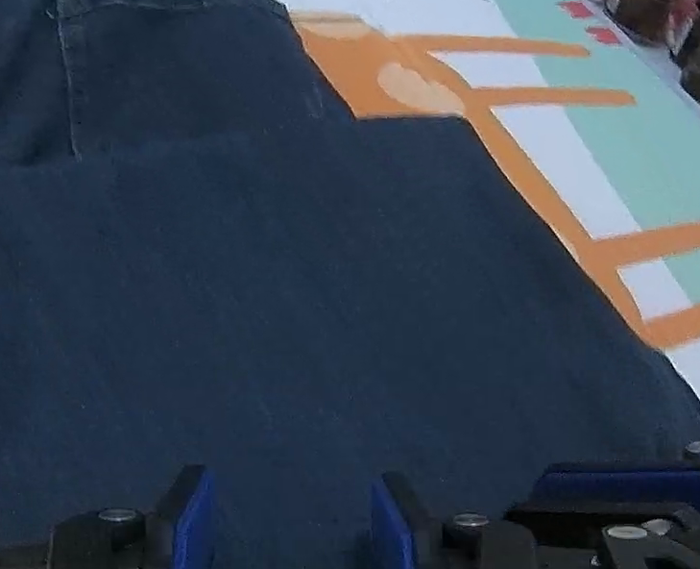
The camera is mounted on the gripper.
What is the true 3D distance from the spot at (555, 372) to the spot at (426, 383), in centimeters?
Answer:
5 cm
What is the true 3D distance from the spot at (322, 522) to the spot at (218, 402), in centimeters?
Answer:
5 cm
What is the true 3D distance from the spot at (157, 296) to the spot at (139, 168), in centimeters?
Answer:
7 cm
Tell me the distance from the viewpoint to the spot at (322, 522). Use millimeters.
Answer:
211 mm
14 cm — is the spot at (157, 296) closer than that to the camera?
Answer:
no
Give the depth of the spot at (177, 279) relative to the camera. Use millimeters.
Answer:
264 mm
